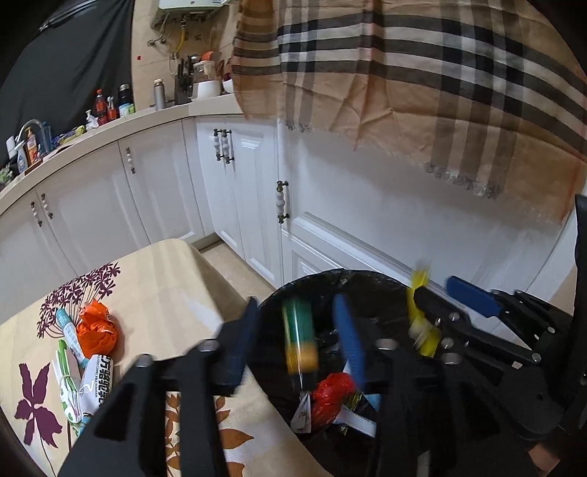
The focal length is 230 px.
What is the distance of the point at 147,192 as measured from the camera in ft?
2.660

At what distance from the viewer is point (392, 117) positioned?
232mm

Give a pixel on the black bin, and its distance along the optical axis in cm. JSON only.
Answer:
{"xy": [366, 290], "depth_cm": 31.9}

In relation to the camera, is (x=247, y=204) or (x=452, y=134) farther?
(x=247, y=204)

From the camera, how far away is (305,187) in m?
0.497

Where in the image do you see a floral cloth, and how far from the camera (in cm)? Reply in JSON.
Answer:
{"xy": [172, 271], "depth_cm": 21.4}

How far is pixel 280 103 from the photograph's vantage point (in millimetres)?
368

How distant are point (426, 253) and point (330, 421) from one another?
30.3 cm

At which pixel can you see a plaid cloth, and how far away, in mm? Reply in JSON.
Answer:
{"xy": [440, 80], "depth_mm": 161}

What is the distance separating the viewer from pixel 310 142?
0.424 meters

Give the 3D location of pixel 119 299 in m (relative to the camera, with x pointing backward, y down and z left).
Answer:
(-0.179, 0.057, 0.188)

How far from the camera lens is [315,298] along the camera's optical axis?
325 millimetres

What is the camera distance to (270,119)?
47.7cm

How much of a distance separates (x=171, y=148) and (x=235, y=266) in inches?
25.16

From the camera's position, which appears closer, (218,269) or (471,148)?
(471,148)

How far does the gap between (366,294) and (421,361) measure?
260 millimetres

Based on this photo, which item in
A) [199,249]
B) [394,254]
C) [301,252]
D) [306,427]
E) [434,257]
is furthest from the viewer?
[199,249]

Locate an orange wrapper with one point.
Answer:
(97, 330)

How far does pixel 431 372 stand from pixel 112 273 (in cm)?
31.4

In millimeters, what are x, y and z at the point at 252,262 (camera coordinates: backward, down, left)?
(-937, 69, 187)

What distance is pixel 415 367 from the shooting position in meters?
0.065
